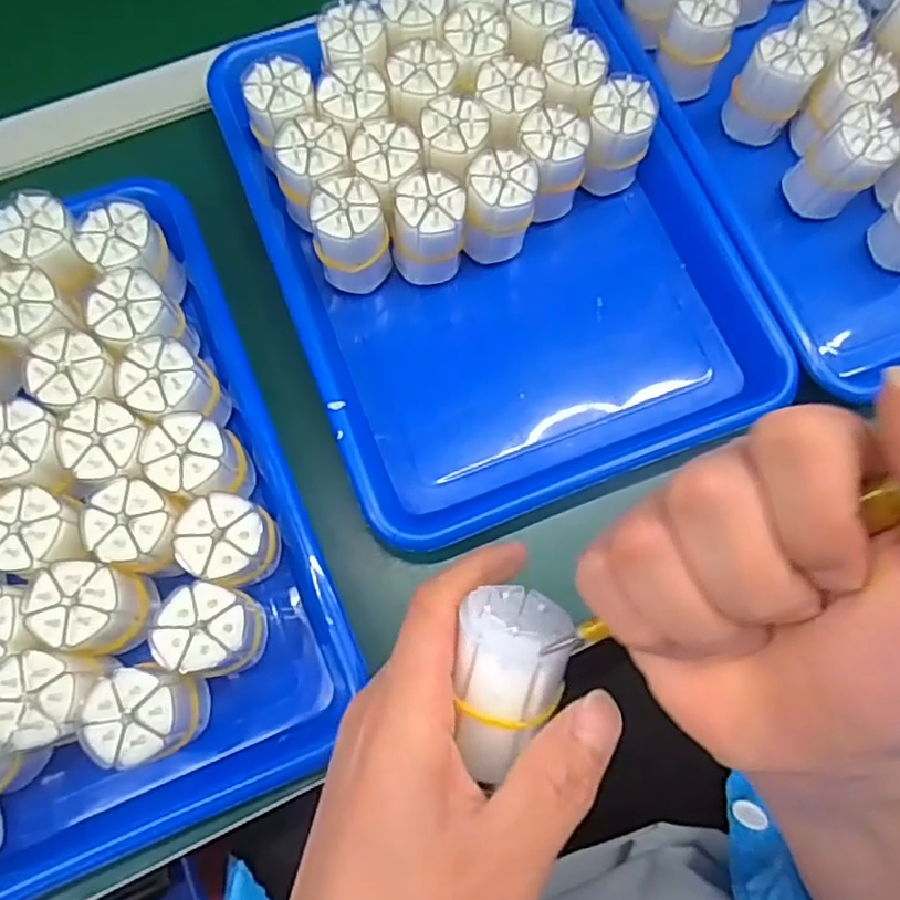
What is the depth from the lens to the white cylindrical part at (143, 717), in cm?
31.4
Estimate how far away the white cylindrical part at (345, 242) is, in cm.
38.3
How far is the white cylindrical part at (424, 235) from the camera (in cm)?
38.8
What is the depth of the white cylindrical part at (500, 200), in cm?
39.1
